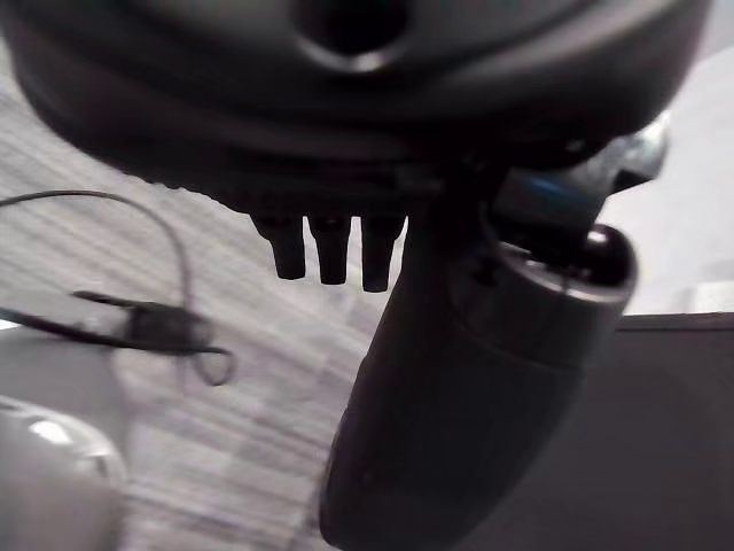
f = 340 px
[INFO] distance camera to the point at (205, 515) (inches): 24.2
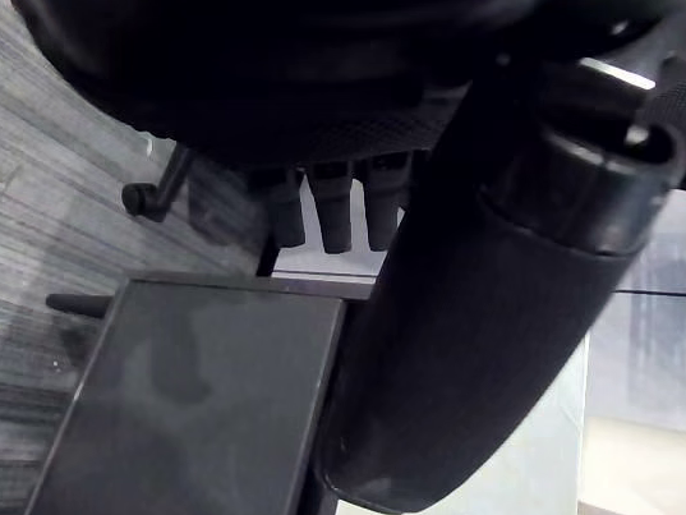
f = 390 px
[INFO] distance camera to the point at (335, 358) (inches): 13.1
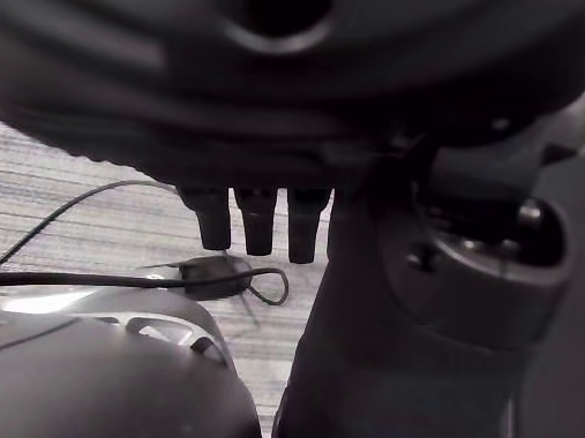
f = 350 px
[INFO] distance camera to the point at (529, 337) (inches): 2.3
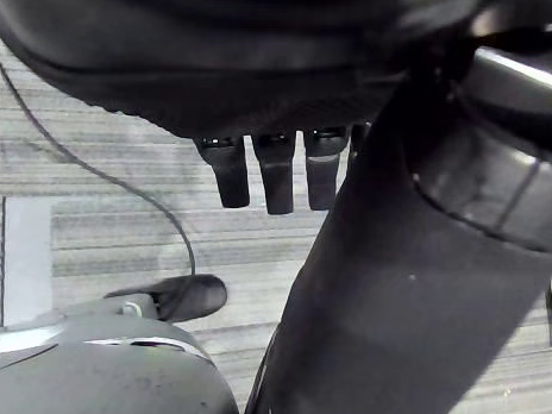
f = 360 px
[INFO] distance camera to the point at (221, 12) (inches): 1.9
